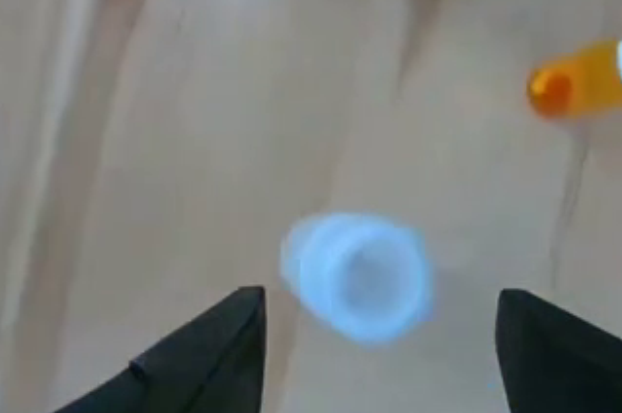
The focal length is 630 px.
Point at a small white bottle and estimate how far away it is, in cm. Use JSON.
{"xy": [355, 269], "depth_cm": 22.6}
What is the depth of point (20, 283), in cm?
20.2
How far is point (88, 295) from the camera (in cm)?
20.6
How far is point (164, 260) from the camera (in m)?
0.21
